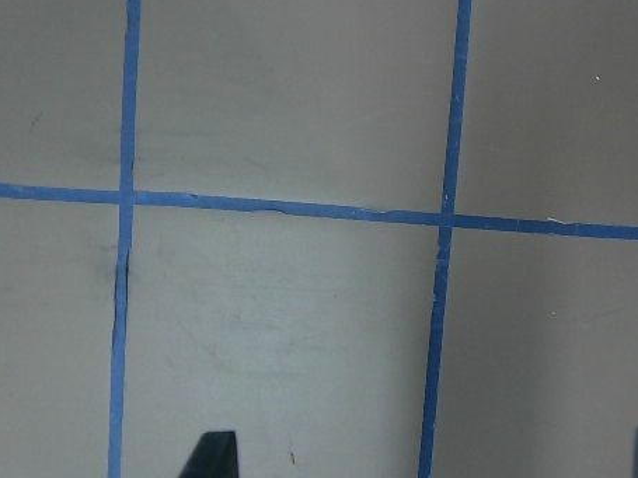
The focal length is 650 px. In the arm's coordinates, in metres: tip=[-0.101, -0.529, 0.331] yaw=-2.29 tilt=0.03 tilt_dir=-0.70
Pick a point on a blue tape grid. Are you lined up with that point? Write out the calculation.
Blue tape grid: pixel (126, 198)
Spot straight below the gripper: (398, 254)
Offset right in the image ~ -0.203 m
Offset up in the image ~ 0.045 m
Image right, in the arm's axes = (cos(yaw), sin(yaw)) = (cos(-2.29), sin(-2.29)) = (-0.659, -0.752)
Image up, in the arm's axes = (-sin(yaw), cos(yaw)) = (0.752, -0.659)
Move = offset right * image right + offset up * image up = -0.203 * (-0.659, -0.752) + 0.045 * (0.752, -0.659) = (0.168, 0.123) m
Goal = tip + move = (-0.101, -0.529) + (0.168, 0.123) = (0.067, -0.406) m
Length of the move = sqrt(0.168**2 + 0.123**2) = 0.208 m
Lined up (within 0.02 m)? 0.208 >= 0.02, so no
